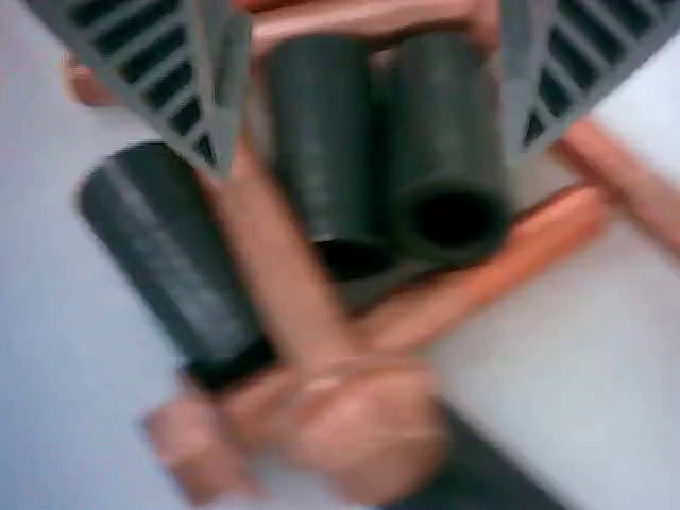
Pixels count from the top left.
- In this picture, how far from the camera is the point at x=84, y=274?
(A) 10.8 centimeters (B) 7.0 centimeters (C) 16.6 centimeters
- C
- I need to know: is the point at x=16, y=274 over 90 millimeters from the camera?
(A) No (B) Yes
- B
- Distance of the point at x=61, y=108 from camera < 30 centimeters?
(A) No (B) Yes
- B
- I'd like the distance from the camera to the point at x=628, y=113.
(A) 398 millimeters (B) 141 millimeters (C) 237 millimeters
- B
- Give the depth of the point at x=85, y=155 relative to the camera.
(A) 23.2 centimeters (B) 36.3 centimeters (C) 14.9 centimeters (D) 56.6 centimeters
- C
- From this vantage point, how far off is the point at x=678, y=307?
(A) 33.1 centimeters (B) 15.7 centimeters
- B
